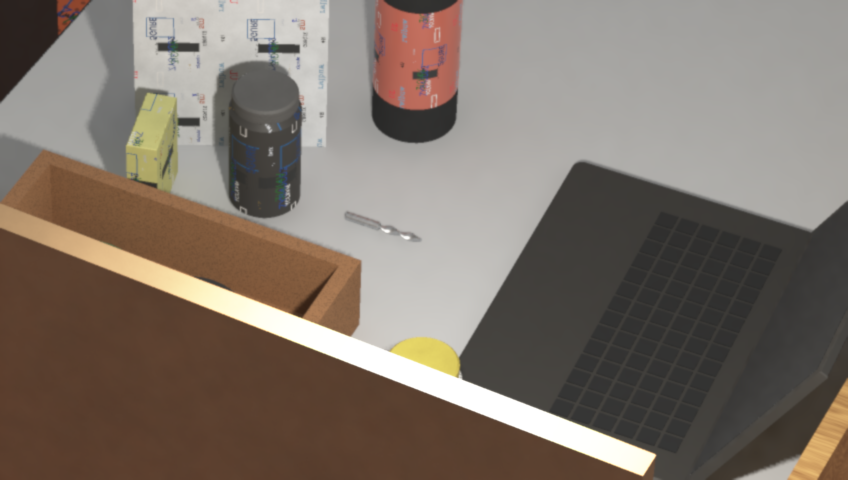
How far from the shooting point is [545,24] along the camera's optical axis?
3537mm

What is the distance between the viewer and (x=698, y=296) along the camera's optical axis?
10.722 feet

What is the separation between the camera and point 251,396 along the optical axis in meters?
2.538

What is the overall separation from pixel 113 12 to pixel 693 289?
0.625 metres

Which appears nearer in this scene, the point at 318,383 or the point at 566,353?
the point at 318,383

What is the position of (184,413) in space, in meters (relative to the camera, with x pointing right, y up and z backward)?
(-0.160, -0.116, -2.582)

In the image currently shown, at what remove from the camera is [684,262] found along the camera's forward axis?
3298mm

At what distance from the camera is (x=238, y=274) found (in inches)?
128.08

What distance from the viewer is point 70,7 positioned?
4.556 m

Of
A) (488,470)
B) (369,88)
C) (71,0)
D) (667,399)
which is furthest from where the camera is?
(71,0)

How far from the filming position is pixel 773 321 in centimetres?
322.3

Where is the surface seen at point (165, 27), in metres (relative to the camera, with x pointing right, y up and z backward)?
(-0.222, 0.182, -3.307)

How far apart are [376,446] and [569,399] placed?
68.2 cm

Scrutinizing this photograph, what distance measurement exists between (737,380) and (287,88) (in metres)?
0.455

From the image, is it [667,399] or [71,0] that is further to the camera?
[71,0]

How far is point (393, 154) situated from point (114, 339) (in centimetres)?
86.6

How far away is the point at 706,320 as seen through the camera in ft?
10.655
